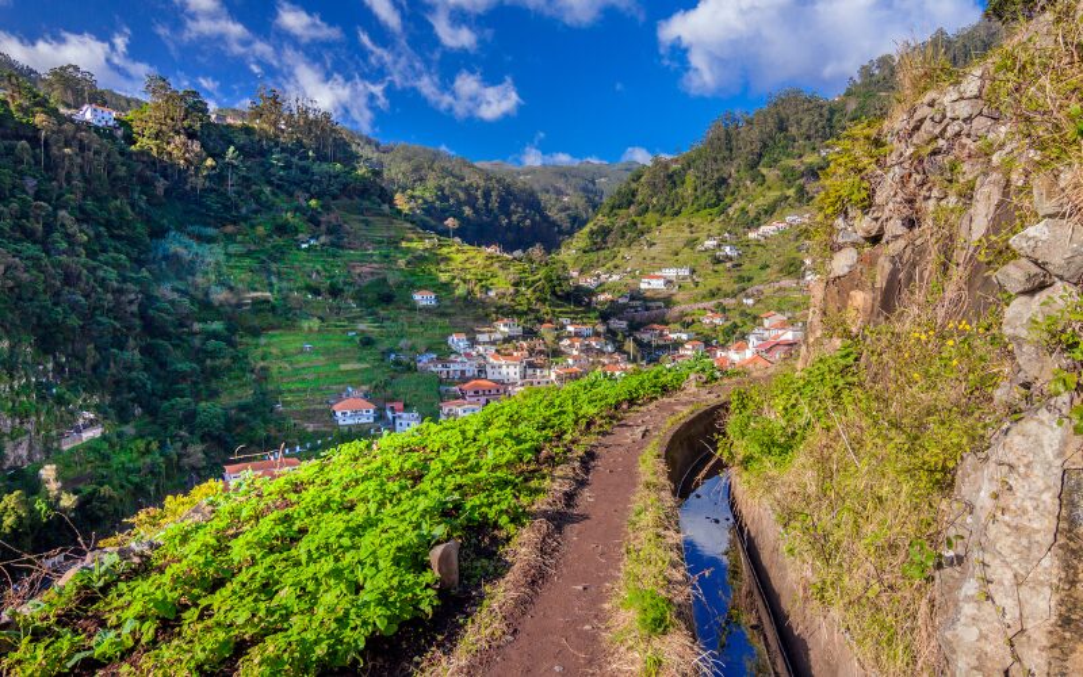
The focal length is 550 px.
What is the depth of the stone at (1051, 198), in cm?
358.0
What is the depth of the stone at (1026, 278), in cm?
359.0
